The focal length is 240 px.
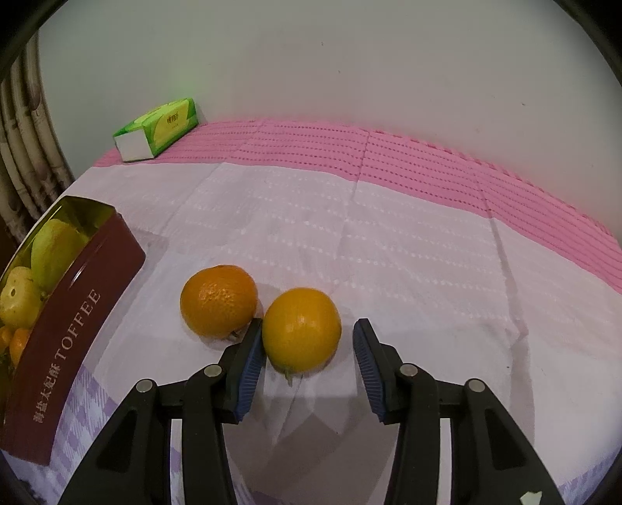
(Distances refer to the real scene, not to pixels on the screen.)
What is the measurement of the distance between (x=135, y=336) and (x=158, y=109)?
0.38 meters

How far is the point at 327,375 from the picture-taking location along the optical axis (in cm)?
11.1

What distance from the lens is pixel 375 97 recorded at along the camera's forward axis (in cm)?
26.1

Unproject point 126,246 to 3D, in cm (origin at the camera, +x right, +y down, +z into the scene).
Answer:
(-13.4, -1.3, 13.9)

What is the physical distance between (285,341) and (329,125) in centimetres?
31.3

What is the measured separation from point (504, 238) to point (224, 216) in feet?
0.83

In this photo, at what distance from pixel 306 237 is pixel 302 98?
256mm

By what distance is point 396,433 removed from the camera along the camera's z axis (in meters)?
0.09

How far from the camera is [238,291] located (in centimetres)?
10.5

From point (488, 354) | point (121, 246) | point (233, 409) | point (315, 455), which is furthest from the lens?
point (121, 246)

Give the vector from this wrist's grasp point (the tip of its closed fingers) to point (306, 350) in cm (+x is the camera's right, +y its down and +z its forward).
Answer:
(-0.2, -0.2, -3.8)

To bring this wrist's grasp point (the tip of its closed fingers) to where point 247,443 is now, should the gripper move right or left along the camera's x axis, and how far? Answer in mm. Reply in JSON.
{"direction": "left", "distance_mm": 30}

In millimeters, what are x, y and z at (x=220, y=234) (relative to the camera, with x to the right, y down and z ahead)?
(-68, -22, 174)

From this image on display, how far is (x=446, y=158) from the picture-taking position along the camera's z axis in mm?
257

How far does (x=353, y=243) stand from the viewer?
0.545 ft

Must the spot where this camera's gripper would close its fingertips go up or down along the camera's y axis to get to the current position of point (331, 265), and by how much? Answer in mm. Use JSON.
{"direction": "up", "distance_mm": 35}

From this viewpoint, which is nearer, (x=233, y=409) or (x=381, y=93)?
(x=233, y=409)

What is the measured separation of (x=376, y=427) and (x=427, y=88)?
0.36 m

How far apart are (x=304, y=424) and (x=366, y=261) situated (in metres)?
0.11

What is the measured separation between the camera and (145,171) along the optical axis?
26.3 centimetres

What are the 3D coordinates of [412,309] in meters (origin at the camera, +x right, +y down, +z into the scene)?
(0.062, 0.027, 0.133)

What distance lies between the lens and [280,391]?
0.346 ft

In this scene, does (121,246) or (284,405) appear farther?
(121,246)

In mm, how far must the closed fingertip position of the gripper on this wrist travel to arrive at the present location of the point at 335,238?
70

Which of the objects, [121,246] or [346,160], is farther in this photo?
[346,160]

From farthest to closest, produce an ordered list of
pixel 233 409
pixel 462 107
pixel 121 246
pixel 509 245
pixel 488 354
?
pixel 462 107, pixel 509 245, pixel 121 246, pixel 488 354, pixel 233 409

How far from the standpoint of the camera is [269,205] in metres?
0.19
